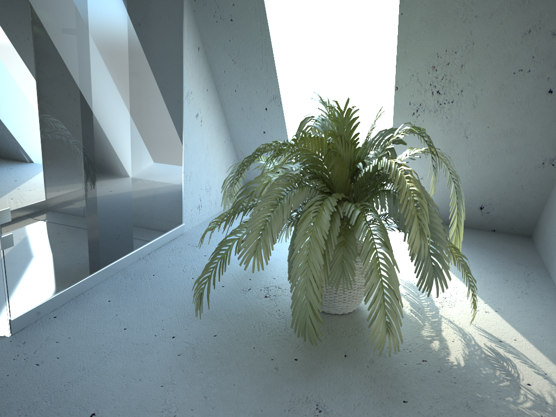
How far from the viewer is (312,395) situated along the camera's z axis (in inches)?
59.6

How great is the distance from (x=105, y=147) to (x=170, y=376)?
103 cm

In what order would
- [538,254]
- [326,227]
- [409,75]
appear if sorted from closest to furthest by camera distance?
[326,227] < [409,75] < [538,254]

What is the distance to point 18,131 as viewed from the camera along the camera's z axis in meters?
1.63

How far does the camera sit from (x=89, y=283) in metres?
2.09

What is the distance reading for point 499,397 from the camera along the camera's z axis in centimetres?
156

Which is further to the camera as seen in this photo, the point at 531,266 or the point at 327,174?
the point at 531,266

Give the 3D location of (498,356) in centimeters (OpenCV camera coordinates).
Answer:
(82, 55, 179)

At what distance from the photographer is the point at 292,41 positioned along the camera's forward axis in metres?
2.93

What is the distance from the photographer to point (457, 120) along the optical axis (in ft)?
8.63

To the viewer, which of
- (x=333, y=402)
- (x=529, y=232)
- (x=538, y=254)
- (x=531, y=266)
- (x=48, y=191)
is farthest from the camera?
(x=529, y=232)

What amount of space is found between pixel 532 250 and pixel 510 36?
1374mm

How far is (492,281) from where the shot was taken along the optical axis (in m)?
2.45

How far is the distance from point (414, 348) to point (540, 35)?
149 cm

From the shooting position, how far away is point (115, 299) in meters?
2.03

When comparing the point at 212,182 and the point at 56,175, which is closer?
the point at 56,175

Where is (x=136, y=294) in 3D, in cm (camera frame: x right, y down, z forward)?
(-61, 37, 208)

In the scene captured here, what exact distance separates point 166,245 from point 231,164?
933 millimetres

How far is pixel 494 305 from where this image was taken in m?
2.19

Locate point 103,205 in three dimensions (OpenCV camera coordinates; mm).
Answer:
(-765, -13, 2118)

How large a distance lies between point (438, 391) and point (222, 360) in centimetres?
72

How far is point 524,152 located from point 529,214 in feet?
1.81

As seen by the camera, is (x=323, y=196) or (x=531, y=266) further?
(x=531, y=266)
